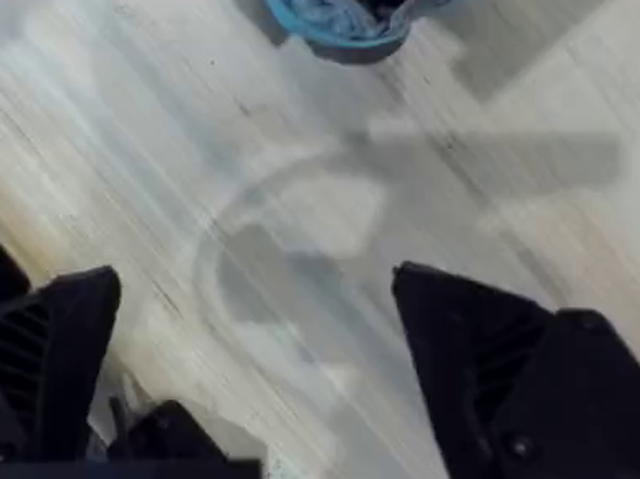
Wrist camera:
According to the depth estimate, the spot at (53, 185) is 39.8 cm from the camera.
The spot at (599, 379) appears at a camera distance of 12.1 cm.
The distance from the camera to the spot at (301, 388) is 41.7 cm.
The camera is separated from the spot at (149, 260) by 40.5 cm.
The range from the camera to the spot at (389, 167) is 38.3 cm.
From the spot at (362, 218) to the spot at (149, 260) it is 14.7 cm.
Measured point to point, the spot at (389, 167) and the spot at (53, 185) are 22.6 cm apart.
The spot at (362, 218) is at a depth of 39.1 cm.
